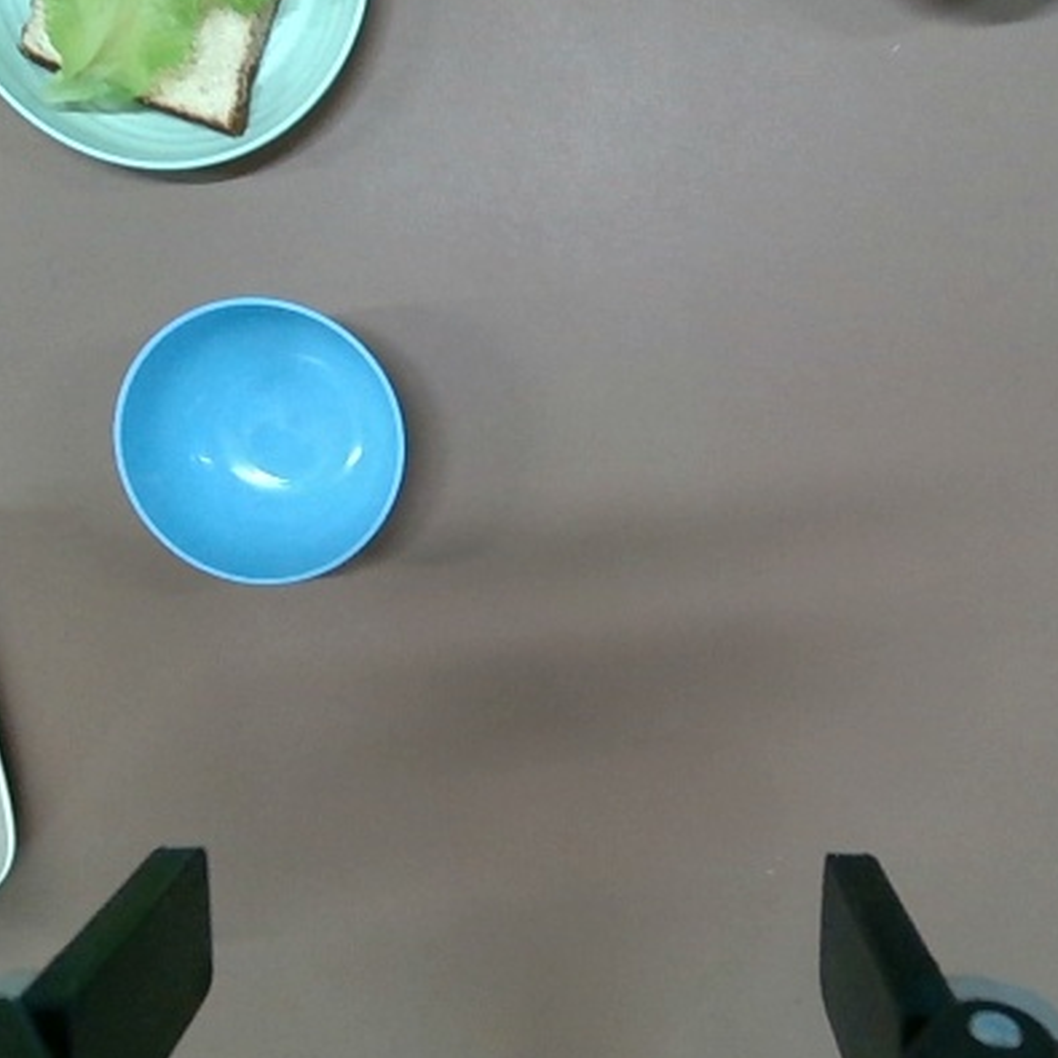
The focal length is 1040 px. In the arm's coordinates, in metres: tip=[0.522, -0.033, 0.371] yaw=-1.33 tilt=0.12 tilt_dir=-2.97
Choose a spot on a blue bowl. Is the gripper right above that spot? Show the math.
Blue bowl: at (261, 429)
Going straight down, the gripper lands at: (572, 452)
Offset right in the image ≈ -0.155 m
Offset up in the image ≈ 0.019 m
Image right, in the arm's axes = (cos(yaw), sin(yaw)) = (cos(-1.33), sin(-1.33)) = (0.238, -0.971)
Image up, in the arm's axes = (-sin(yaw), cos(yaw)) = (0.971, 0.238)
Move = offset right × image right + offset up × image up = -0.155 × (0.238, -0.971) + 0.019 × (0.971, 0.238) = (-0.018, 0.155) m
Goal = tip + move = (0.522, -0.033) + (-0.018, 0.155) = (0.504, 0.122) m
Distance to move = √((-0.018)² + 0.155²) = 0.156 m
Lined up (within 0.02 m)? 0.156 ≥ 0.02, so no
